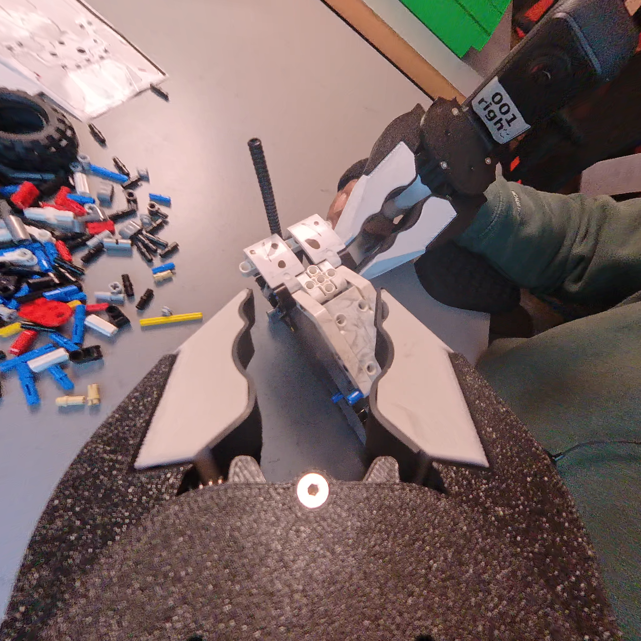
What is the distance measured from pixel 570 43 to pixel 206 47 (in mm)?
348

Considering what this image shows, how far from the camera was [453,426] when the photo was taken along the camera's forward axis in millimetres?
69

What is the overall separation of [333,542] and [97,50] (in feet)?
1.286

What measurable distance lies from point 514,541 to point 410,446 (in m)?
0.023

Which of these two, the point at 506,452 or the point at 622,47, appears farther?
the point at 622,47

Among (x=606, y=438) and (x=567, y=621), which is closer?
(x=567, y=621)

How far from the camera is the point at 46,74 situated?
0.695 feet

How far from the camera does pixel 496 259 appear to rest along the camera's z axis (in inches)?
13.73

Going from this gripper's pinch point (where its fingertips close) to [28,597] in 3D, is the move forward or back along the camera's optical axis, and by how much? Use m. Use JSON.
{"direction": "back", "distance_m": 0.110}

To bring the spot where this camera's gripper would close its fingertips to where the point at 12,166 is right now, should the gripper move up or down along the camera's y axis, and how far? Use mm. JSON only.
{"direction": "up", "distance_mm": 88}

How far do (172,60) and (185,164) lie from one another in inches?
5.17

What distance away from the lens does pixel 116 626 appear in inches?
1.47

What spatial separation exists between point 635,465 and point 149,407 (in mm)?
284

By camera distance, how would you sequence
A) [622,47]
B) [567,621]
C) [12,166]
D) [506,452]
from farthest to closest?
1. [12,166]
2. [622,47]
3. [506,452]
4. [567,621]

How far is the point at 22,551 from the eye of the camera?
0.436 feet

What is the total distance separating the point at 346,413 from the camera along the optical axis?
0.719ft

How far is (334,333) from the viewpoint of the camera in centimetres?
14.8

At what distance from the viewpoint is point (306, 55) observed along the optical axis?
37.6cm

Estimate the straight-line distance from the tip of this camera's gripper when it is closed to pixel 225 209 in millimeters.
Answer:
153

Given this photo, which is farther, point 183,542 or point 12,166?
point 12,166

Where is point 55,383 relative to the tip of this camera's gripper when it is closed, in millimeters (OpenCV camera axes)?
(-156, 52, 6)

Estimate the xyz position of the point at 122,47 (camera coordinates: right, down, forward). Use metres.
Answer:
(-0.184, -0.254, 0.250)

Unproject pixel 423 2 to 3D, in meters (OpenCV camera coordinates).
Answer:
(0.187, -0.576, 0.487)

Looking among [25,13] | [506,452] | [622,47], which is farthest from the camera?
[25,13]

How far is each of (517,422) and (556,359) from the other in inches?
9.82

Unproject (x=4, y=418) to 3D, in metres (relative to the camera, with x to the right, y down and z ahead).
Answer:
(-0.171, 0.053, 0.145)

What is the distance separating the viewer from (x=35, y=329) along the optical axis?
0.517ft
